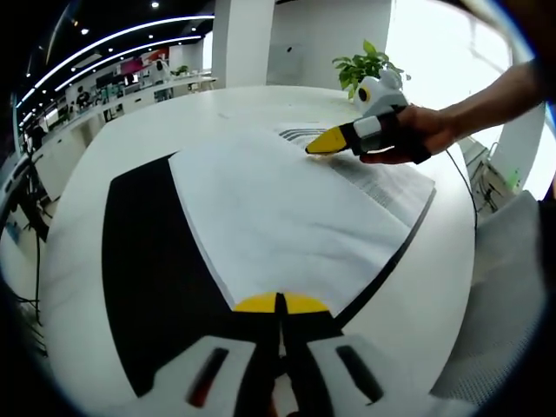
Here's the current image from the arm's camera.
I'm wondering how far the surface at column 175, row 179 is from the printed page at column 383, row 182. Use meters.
0.285
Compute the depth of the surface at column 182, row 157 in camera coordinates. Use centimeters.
24.7
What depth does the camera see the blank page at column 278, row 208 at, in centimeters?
18.1
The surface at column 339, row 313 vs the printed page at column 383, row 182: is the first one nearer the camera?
yep
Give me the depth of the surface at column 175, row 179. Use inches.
8.2
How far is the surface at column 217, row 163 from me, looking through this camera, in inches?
9.3
